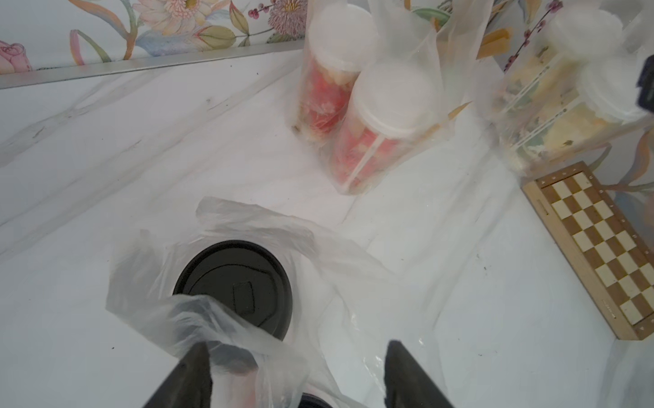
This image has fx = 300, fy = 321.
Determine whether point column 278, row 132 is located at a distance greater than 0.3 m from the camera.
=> Yes
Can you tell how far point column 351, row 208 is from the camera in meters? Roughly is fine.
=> Approximately 0.46 m
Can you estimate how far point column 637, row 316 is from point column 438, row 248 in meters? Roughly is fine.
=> Approximately 0.29 m
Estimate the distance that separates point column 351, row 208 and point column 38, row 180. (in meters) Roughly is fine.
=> Approximately 0.43 m
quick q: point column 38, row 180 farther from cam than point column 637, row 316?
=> No
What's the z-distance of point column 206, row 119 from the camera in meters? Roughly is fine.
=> Approximately 0.45 m
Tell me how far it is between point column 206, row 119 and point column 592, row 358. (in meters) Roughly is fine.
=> Approximately 0.65 m
